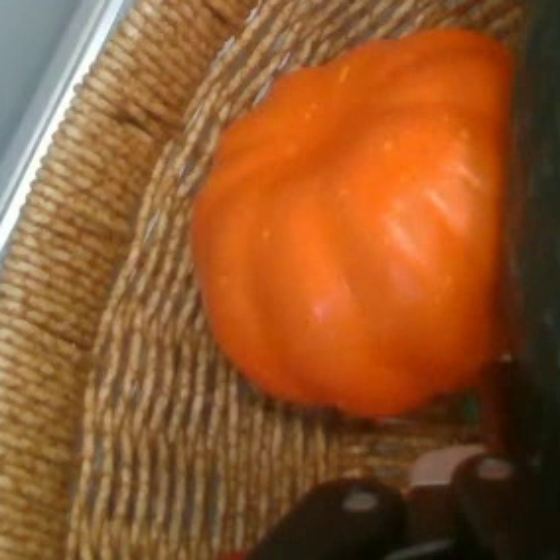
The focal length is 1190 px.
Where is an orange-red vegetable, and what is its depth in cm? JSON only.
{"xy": [346, 227], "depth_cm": 20.6}
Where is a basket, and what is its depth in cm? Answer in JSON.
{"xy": [127, 464], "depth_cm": 23.8}
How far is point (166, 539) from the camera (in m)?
0.238
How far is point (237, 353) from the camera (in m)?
0.225
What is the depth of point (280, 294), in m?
0.212
